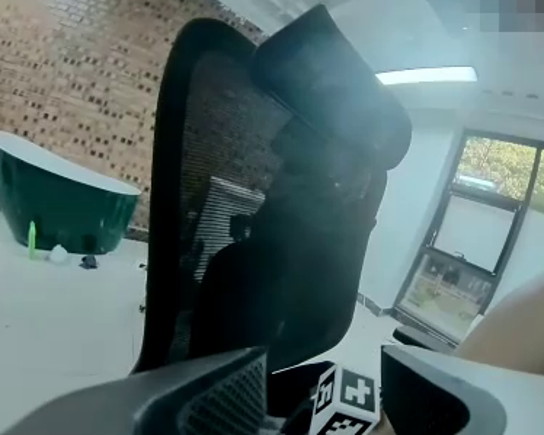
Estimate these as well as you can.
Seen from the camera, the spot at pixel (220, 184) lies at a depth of 1.0 ft.
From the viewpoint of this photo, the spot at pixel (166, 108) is 0.8 ft away.
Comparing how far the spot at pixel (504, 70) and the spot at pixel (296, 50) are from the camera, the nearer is the spot at pixel (296, 50).
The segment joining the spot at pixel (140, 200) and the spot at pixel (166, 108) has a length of 7.2 ft.
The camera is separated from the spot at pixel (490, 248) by 5.4 ft.
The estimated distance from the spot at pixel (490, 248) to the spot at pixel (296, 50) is 9.0 ft.
